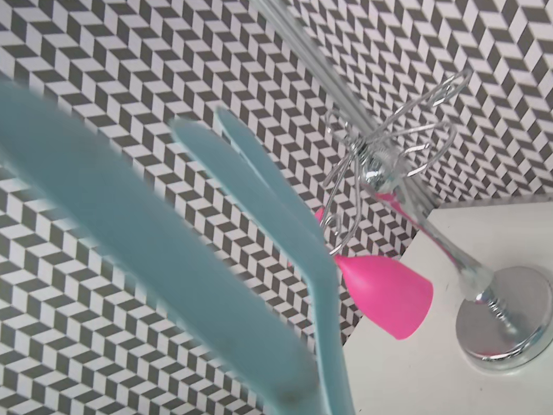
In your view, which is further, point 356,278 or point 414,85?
point 414,85

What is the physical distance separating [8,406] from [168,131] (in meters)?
0.476

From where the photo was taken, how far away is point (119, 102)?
66.8cm

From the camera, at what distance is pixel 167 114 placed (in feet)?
2.254

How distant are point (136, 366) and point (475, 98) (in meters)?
0.710

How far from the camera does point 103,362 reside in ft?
2.140

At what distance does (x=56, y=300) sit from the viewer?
63.9cm

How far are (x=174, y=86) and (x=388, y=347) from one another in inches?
21.99

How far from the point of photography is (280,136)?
0.743 meters

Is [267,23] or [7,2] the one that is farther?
[267,23]

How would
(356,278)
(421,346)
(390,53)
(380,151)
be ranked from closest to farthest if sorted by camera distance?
(380,151) → (356,278) → (421,346) → (390,53)

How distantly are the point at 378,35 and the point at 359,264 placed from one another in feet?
1.195

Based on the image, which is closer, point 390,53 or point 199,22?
point 390,53

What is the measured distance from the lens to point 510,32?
1.347 feet

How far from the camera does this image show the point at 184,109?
695 mm

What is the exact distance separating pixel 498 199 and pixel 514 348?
34.3 centimetres

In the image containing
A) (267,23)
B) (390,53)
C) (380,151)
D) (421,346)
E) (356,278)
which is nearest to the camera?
(380,151)

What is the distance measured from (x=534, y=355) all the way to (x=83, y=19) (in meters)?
0.777

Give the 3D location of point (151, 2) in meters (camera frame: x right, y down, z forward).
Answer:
(-0.188, -0.301, 0.683)

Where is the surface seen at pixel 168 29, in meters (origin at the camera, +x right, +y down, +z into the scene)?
(-0.167, -0.269, 0.688)

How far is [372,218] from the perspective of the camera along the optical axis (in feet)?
2.681

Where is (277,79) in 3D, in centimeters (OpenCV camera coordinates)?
(1.1, -22.7, 74.0)

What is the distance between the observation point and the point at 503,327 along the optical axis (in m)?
0.383
